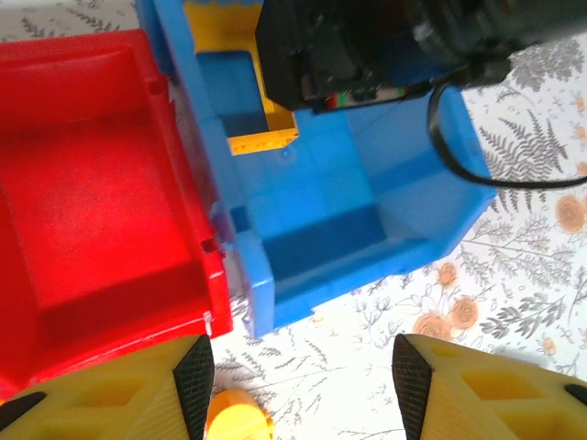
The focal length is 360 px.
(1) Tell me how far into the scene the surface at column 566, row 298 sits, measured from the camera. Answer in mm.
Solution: That's 361 mm.
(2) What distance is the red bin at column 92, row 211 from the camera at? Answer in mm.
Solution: It's roughly 239 mm from the lens.
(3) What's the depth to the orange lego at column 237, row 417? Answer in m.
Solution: 0.224 m from the camera.
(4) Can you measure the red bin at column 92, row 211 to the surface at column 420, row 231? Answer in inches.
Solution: approx 9.2 in
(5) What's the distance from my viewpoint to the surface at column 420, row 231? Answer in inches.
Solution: 10.5 in, roughly.
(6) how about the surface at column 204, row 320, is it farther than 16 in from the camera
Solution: no
